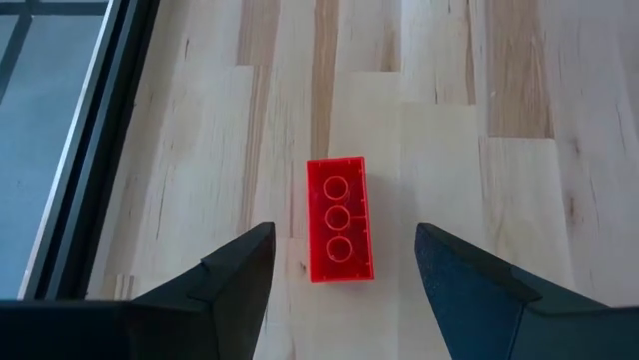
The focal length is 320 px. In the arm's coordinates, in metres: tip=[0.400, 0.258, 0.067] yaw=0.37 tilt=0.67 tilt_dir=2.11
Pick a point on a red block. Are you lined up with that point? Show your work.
Red block: pixel (340, 219)
Going straight down, the gripper lands at: (357, 255)
Error right in the picture ≈ -0.009 m
Error up in the picture ≈ 0.018 m
Picture right, in the arm's axes = (cos(yaw), sin(yaw)) = (cos(0.37), sin(0.37)) = (0.932, 0.362)
Picture up, in the arm's axes = (-sin(yaw), cos(yaw)) = (-0.362, 0.932)
Move = error right × picture right + error up × picture up = -0.009 × (0.932, 0.362) + 0.018 × (-0.362, 0.932) = (-0.015, 0.014) m
Target = tip + move = (0.400, 0.258) + (-0.015, 0.014) = (0.385, 0.272) m
Distance to move = √((-0.015)² + 0.014²) = 0.021 m
Lined up (within 0.02 m)? 0.021 ≥ 0.02, so no
